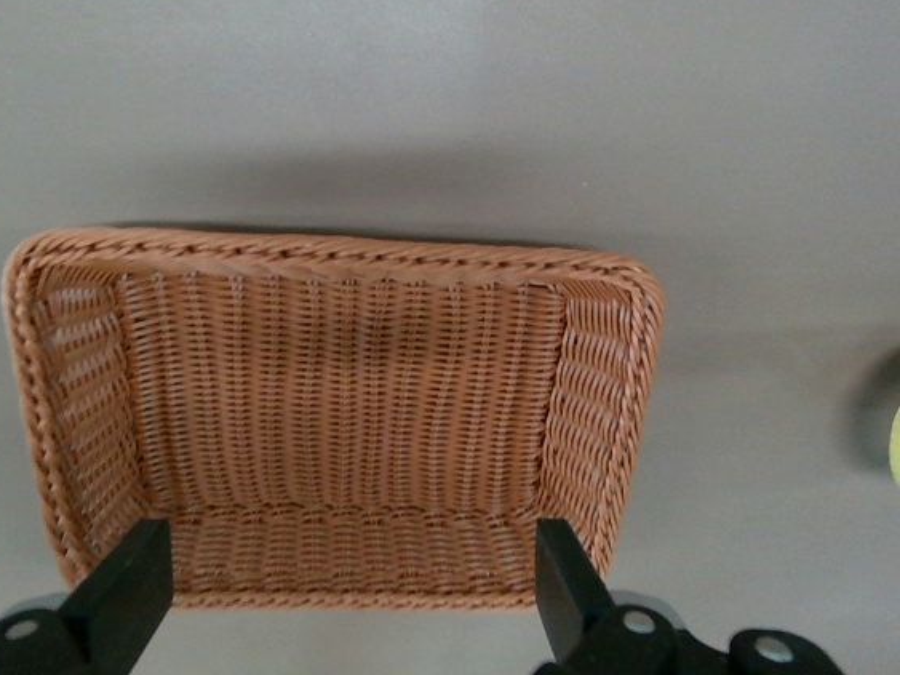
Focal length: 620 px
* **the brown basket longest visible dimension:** 0.341 metres
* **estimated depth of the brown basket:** 0.368 metres
